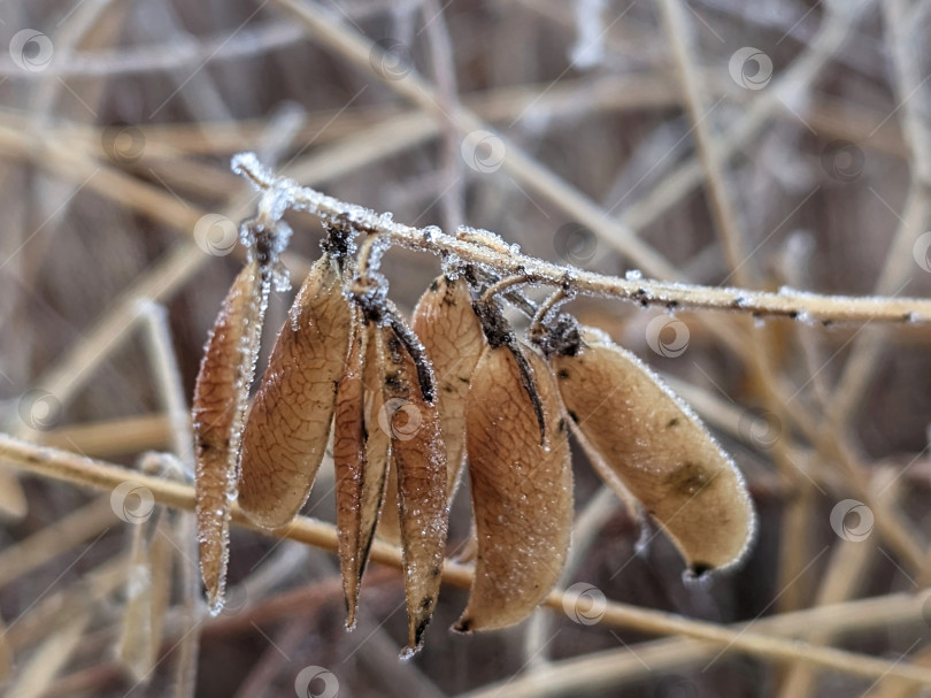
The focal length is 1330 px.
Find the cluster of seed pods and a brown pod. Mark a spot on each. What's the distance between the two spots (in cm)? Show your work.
Cluster of seed pods: at (441, 432), depth ≈ 9.7 cm
Brown pod: at (223, 420), depth ≈ 9.4 cm
Difference in the image plane ≈ 1.5 cm
Depth difference = 9.7 − 9.4 = 0.3 cm
Total distance = √(difference in the image plane² + depth difference²) = √(1.5² + 0.3²) = 1.5 cm
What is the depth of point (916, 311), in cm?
11.2
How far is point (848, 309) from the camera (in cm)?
10.8
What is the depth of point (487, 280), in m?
0.10
